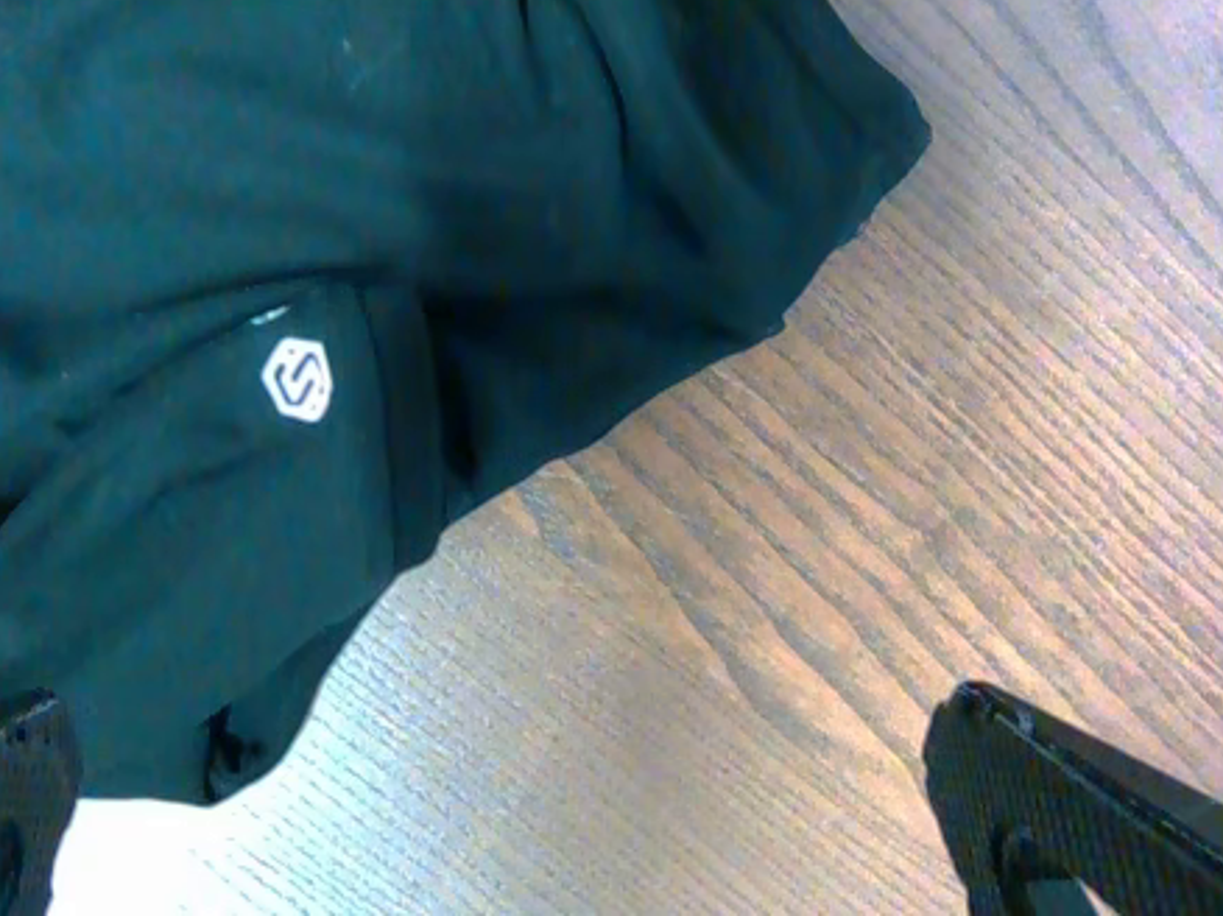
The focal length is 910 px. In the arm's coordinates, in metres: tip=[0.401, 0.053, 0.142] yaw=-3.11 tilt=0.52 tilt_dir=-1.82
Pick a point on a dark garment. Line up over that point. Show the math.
Dark garment: pixel (68, 171)
Where the gripper would land: (420, 570)
Gap right in the image ≈ -0.091 m
Gap up in the image ≈ 0.100 m
Image right, in the arm's axes = (cos(yaw), sin(yaw)) = (cos(-3.11), sin(-3.11)) = (-1.000, -0.032)
Image up, in the arm's axes = (-sin(yaw), cos(yaw)) = (0.032, -1.000)
Move = gap right · image right + gap up · image up = -0.091 · (-1.000, -0.032) + 0.100 · (0.032, -1.000) = (0.094, -0.097) m
Target = tip + move = (0.401, 0.053) + (0.094, -0.097) = (0.495, -0.044) m
Distance to move = √(0.094² + (-0.097)²) = 0.135 m
Lined up already (within 0.02 m)? 0.135 ≥ 0.02, so no
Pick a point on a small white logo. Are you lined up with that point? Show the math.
Small white logo: pixel (297, 372)
Where the gripper would land: (420, 570)
Gap right in the image ≈ -0.030 m
Gap up in the image ≈ 0.047 m
Image right, in the arm's axes = (cos(yaw), sin(yaw)) = (cos(-3.11), sin(-3.11)) = (-1.000, -0.032)
Image up, in the arm's axes = (-sin(yaw), cos(yaw)) = (0.032, -1.000)
Move = gap right · image right + gap up · image up = -0.030 · (-1.000, -0.032) + 0.047 · (0.032, -1.000) = (0.032, -0.046) m
Target = tip + move = (0.401, 0.053) + (0.032, -0.046) = (0.433, 0.007) m
Distance to move = √(0.032² + (-0.046)²) = 0.056 m
Lined up (within 0.02 m)? 0.056 ≥ 0.02, so no
